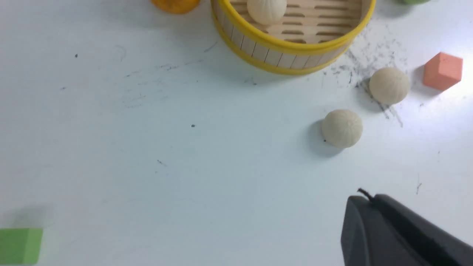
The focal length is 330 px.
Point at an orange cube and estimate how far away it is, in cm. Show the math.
Location: (444, 67)
Opposite edges: (438, 89), (448, 54)
Size in pixels = sqrt((448 - 438)**2 + (89 - 54)**2) = 36 px
Real size ~ 5.0 cm
Depth = focal length * real size / size in pixels = 330 * 5.0 / 36 = 45.8 cm
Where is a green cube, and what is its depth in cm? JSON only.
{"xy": [20, 239], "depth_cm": 34.8}
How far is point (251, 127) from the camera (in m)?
0.450
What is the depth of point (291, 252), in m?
0.408
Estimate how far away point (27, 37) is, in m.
0.451
